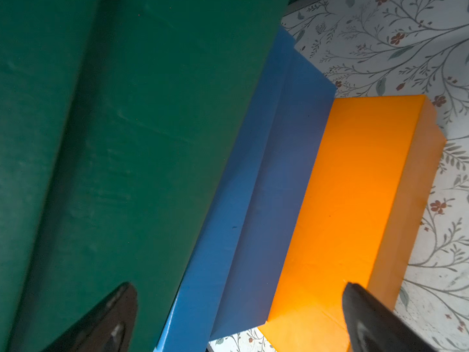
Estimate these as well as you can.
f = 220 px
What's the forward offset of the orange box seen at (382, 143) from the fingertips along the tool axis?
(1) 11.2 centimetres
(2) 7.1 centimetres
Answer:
1
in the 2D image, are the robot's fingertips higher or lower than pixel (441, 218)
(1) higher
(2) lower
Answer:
2
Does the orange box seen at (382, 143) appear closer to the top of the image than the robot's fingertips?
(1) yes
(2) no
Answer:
1
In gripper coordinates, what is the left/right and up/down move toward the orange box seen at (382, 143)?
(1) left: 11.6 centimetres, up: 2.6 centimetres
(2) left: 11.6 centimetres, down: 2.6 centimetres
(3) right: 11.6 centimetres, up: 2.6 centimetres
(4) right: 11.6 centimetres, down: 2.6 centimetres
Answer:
3
